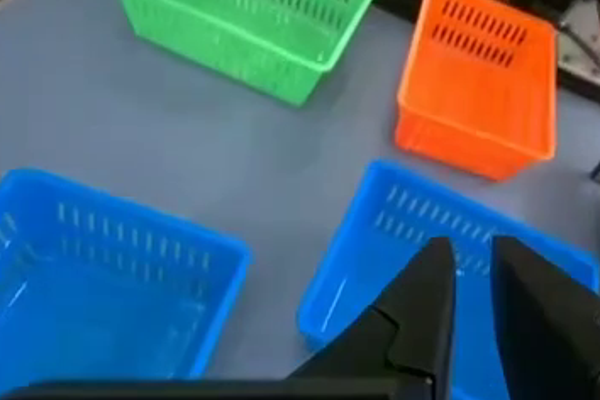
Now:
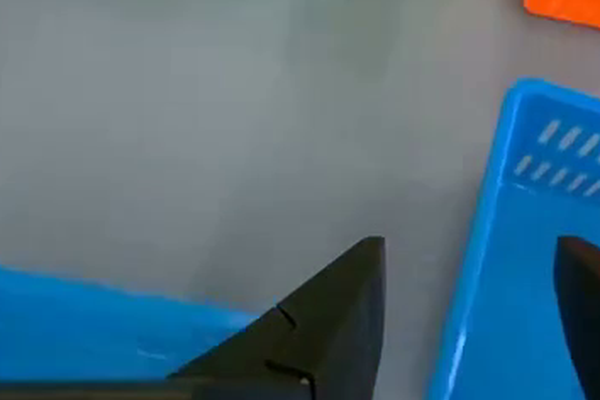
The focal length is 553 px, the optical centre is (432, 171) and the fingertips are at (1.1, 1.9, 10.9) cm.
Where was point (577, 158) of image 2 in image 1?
[407, 212]
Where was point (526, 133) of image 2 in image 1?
[379, 194]
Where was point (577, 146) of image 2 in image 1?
[407, 204]
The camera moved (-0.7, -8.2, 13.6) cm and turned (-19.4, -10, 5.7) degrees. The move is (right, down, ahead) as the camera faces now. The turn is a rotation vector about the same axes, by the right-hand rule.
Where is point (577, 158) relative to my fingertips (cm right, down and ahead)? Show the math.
In image 1: (407, 212)
Lens distortion: small
With the camera's turn undone = (407, 212) rotated by (19.4, 10, -5.7) degrees = (500, 18)
Disparity in y = 18 - 158 = -140 px
Pixels from centre = 18 - 171 = -153 px
Depth = (focal length * move down - pixels from centre * move ahead) / disparity = (553 * (-8.2) - (-153) * 13.6) / (-140) = (-4534.6 - (-2080.8)) / (-140) = -2453.8 / (-140) = 17.5 cm
Right of the camera = (x - centre x) * depth / focal length = (577 - 432) * 17.5 / 553 = 4.6 cm
Down from the camera = (y - centre y) * depth / focal length = (158 - 171) * 17.5 / 553 = -0.4 cm
Offset = (right, down, depth) - fingertips = (4.6, -0.4, 17.5) - (1.1, 1.9, 10.9) = (3.5, -2.3, 6.6) cm
Is that point where the fingertips would close? no
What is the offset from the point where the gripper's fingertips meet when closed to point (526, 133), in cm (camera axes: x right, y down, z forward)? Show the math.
In image 1: (379, 194)
Lens distortion: small
With the camera's turn undone = (379, 194) rotated by (19.4, 10, -5.7) degrees = (469, 2)
Disparity in y = 2 - 133 = -131 px
Pixels from centre = 2 - 171 = -169 px
Depth = (focal length * move down - pixels from centre * move ahead) / disparity = (553 * (-8.2) - (-169) * 13.6) / (-131) = (-4534.6 - (-2298.4)) / (-131) = -2236.2 / (-131) = 17.1 cm
Right of the camera = (x - centre x) * depth / focal length = (526 - 432) * 17.1 / 553 = 2.9 cm
Down from the camera = (y - centre y) * depth / focal length = (133 - 171) * 17.1 / 553 = -1.2 cm
Offset = (right, down, depth) - fingertips = (2.9, -1.2, 17.1) - (1.1, 1.9, 10.9) = (1.8, -3.1, 6.2) cm
Is that point where the fingertips would close? no
